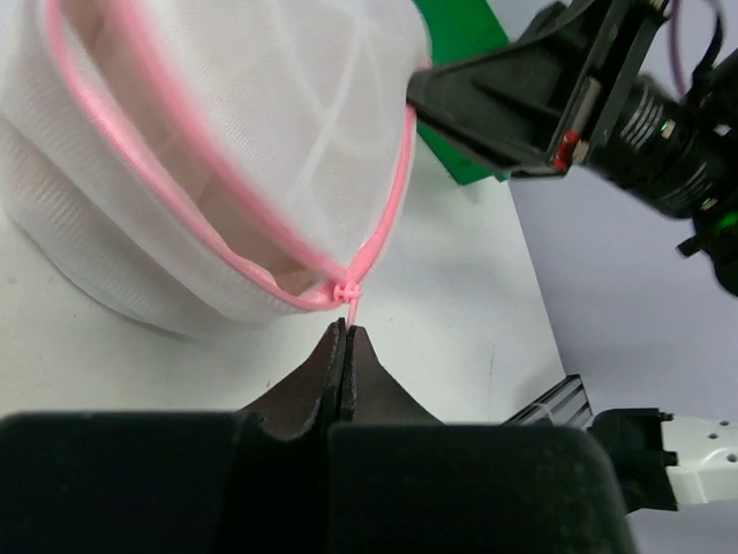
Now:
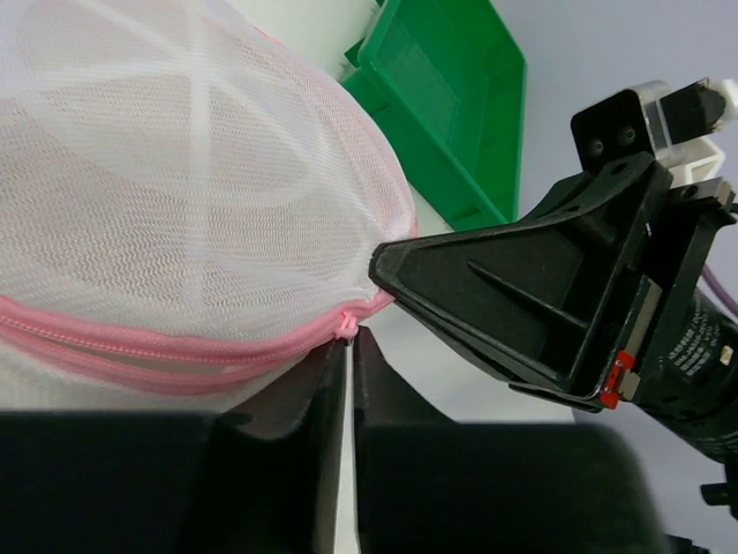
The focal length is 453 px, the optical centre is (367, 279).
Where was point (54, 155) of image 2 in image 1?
out of view
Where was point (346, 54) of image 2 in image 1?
hidden
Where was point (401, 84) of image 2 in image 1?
hidden
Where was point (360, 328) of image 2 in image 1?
moved
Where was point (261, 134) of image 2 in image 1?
out of view
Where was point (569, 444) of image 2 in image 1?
on the gripper
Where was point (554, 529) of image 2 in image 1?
on the gripper
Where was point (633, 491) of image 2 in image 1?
on the gripper
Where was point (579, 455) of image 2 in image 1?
on the gripper
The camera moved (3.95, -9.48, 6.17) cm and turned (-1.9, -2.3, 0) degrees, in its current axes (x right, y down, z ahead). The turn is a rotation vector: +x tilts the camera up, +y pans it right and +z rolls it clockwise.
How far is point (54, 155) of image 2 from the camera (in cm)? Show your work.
Match in image 1: out of view, so can't triangulate
Depth by eye ≈ 11.2 cm
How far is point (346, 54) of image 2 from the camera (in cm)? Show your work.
Match in image 1: hidden, so can't triangulate
Depth by eye ≈ 42.9 cm
